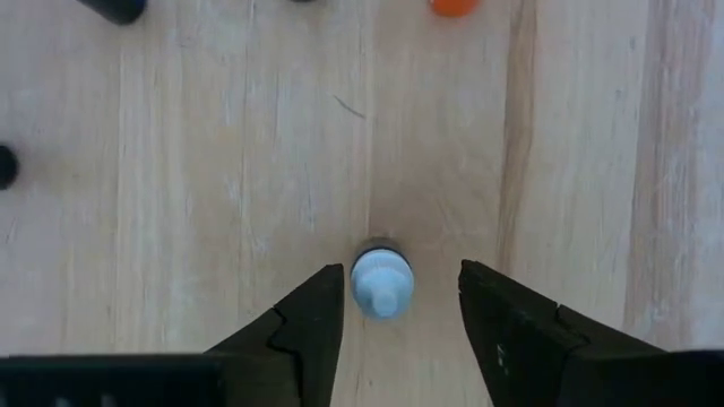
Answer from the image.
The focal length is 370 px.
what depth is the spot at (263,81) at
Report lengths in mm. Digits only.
136
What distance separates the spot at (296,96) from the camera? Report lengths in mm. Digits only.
136
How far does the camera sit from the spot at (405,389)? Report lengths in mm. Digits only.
138
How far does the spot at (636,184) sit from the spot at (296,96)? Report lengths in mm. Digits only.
131
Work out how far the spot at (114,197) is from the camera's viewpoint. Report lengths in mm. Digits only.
137
